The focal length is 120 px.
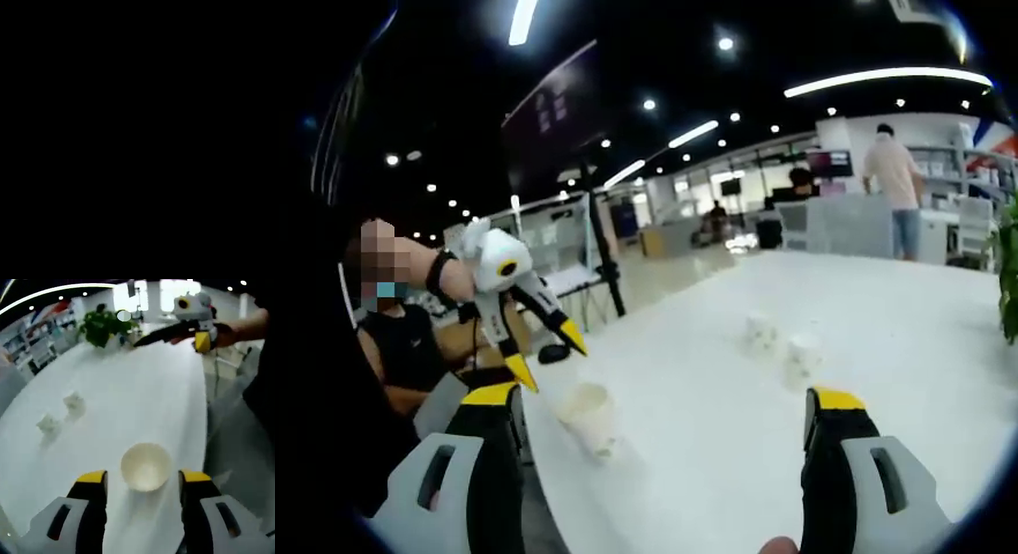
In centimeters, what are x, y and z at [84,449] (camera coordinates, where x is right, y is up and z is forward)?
(-14.1, -8.6, 29.7)

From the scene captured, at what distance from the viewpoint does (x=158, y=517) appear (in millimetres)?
183

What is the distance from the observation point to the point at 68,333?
2.01 meters

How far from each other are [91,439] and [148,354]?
1.792ft

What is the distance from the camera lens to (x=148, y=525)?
0.569 ft

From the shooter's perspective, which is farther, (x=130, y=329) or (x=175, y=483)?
(x=130, y=329)

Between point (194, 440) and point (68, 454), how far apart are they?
13.51 inches

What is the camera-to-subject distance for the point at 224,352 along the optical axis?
2569 millimetres

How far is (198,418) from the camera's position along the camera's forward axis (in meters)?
0.33

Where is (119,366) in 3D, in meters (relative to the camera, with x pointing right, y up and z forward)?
(-0.087, 0.242, 0.554)

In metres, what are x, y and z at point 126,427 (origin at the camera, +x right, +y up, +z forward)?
(-0.029, -0.030, 0.331)

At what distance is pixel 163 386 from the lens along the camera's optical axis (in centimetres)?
42.8

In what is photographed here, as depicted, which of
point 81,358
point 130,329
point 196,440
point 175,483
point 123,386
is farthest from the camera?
point 81,358

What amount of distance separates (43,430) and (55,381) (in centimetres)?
40.9

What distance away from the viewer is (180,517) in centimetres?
17.5

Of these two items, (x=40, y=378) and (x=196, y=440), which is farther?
(x=40, y=378)

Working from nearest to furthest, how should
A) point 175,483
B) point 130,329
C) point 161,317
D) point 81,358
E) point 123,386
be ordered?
1. point 175,483
2. point 123,386
3. point 130,329
4. point 81,358
5. point 161,317

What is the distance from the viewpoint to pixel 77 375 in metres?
0.56

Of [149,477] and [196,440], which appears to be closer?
[149,477]

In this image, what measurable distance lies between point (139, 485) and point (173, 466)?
0.468 feet

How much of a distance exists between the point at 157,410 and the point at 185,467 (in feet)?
0.59

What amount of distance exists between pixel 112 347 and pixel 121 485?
76.5 cm

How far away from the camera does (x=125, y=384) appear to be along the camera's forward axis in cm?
45.4
